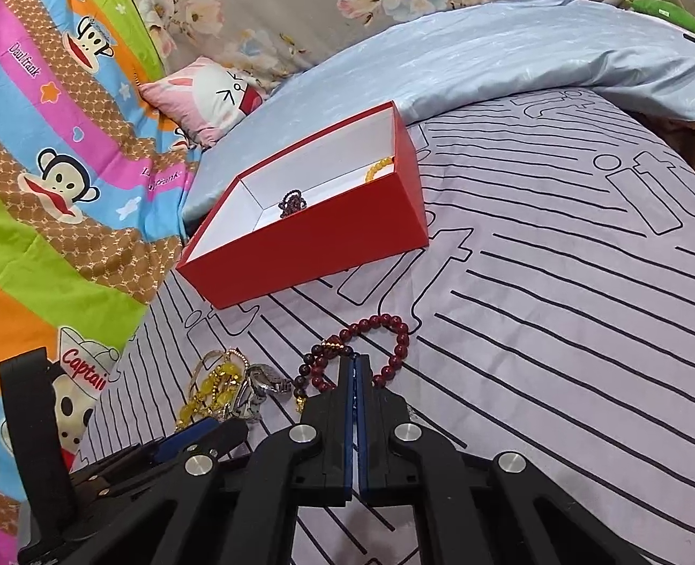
Point (290, 297) sits 11 inches from the camera.
Point (278, 245) sits 10 inches from the camera.
Point (594, 324) sits 6 inches from the camera.
